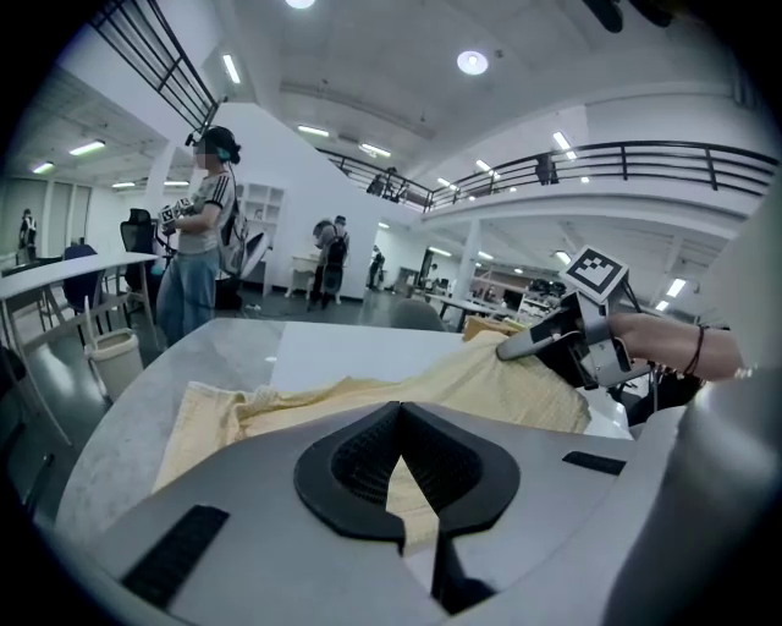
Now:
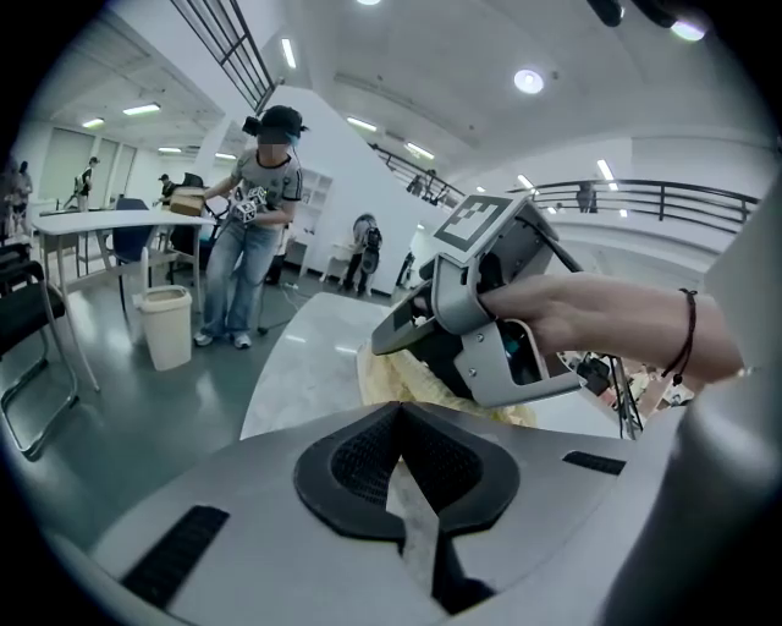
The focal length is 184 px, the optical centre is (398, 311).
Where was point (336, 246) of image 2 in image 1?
[296, 258]
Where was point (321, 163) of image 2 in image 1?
[272, 175]
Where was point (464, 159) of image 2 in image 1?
[421, 152]
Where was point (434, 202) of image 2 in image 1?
[395, 199]
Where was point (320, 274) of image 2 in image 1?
[285, 289]
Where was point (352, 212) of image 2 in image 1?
[309, 220]
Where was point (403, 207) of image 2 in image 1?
[363, 208]
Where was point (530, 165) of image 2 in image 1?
[486, 148]
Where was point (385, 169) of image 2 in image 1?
[339, 172]
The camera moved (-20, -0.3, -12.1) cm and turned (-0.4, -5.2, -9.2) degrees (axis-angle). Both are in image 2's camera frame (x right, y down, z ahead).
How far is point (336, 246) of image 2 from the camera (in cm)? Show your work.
Match in image 1: (296, 258)
Lens distortion: too large to triangulate
Estimated depth ≈ 320.5 cm
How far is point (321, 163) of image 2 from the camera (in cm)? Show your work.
Match in image 1: (272, 175)
Lens distortion: too large to triangulate
Estimated depth ≈ 279.7 cm
